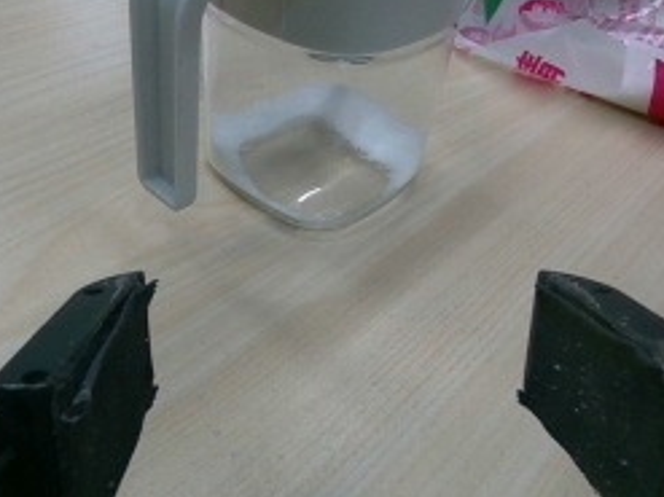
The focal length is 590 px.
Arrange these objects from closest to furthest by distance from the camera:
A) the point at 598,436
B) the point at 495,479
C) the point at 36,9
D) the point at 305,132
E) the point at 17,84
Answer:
the point at 598,436 → the point at 495,479 → the point at 305,132 → the point at 17,84 → the point at 36,9

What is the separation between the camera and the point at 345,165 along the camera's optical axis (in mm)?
192

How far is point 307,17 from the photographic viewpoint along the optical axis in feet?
0.513

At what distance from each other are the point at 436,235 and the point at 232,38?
10.0cm

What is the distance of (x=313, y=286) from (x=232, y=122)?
0.204ft

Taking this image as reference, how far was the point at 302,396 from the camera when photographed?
0.161m

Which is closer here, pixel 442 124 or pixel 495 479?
pixel 495 479

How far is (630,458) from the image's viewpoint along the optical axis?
77mm

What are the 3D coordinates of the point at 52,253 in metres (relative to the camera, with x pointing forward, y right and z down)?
(0.188, -0.093, 0.002)

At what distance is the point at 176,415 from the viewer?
0.497ft

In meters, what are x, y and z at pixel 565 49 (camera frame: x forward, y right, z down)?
(0.293, 0.112, -0.096)

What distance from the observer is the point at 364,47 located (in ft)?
0.530

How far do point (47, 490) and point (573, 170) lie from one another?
250 mm

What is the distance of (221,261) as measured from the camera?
0.640ft

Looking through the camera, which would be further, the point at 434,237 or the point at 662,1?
the point at 662,1

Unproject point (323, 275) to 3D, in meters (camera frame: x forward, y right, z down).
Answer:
(0.196, -0.003, 0.009)

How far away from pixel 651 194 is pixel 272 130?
169 mm

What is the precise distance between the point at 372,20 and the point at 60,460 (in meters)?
0.133

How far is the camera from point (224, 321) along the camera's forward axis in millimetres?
177

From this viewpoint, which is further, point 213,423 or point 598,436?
point 213,423

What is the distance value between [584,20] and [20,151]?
10.60 inches

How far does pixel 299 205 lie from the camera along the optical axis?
0.205 meters

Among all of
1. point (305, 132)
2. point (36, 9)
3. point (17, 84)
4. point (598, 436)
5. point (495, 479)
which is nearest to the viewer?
point (598, 436)
